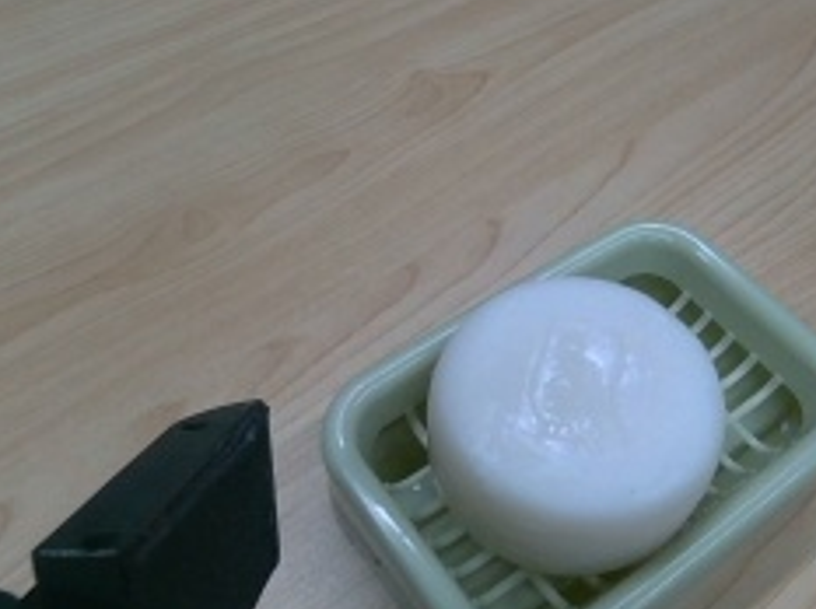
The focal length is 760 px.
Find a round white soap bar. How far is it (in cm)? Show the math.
Pixel: (576, 418)
Edge pixels: (574, 278), (574, 575)
Size in pixels = 575 − 278 = 297 px
Actual size ≈ 6.6 cm
Depth = focal length × actual size / size in pixels = 760 × 6.6 / 297 = 16.9 cm
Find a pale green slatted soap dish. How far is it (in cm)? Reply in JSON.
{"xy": [765, 467], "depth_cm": 18.0}
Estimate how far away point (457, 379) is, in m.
0.163
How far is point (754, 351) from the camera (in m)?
0.205
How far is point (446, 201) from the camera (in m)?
0.258
